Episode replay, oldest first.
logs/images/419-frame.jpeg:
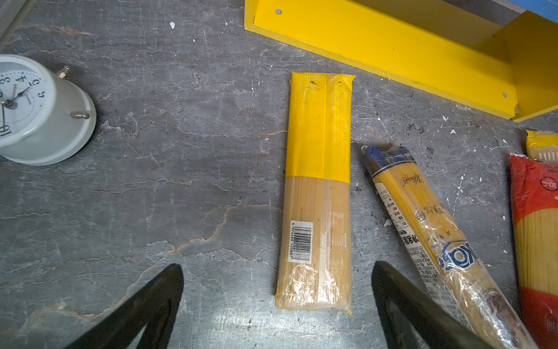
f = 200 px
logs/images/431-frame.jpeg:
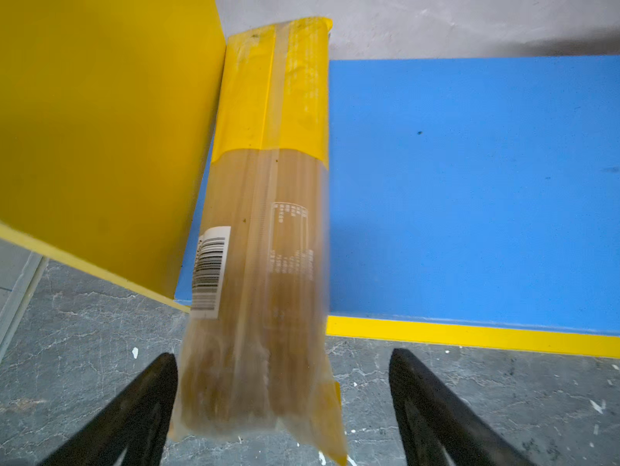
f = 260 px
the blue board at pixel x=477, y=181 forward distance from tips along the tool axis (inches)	3.9
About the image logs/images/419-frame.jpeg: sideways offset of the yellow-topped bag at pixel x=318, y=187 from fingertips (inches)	1.9 right
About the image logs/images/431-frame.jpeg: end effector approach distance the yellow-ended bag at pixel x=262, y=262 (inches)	1.5
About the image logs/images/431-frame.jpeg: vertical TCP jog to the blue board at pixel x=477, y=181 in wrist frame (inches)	1.3 up
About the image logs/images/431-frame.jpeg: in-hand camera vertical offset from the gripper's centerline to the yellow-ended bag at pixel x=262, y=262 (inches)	0.7 up
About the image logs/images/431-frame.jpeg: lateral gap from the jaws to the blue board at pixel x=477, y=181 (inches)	5.0 right
